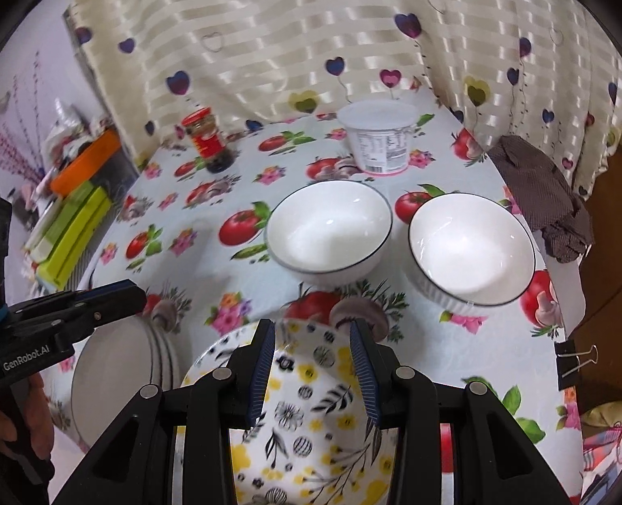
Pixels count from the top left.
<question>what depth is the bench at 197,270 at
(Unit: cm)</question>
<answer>Its depth is about 31.5 cm.</answer>
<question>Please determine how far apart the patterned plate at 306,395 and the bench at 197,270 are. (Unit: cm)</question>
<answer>Estimated: 22.2 cm.</answer>
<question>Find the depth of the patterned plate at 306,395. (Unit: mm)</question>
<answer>Roughly 183 mm.</answer>
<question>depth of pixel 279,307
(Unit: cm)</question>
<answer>About 25.1 cm.</answer>
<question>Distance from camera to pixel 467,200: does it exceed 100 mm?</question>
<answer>yep</answer>
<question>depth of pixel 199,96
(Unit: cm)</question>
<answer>Roughly 46.5 cm from the viewpoint.</answer>
